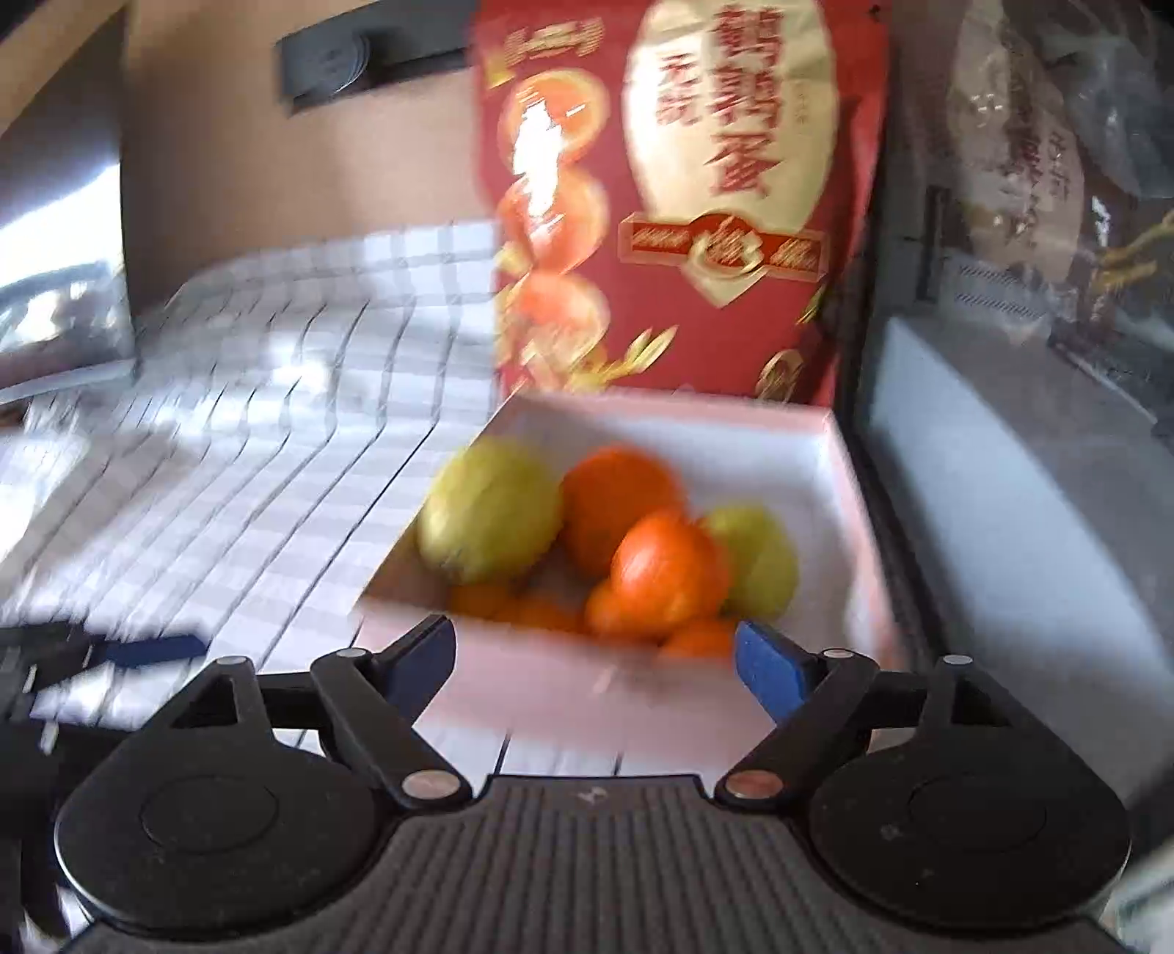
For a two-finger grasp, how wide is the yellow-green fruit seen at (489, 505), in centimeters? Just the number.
5.5
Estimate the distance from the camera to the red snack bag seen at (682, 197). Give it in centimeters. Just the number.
27.1
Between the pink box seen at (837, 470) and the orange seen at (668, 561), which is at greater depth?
pink box
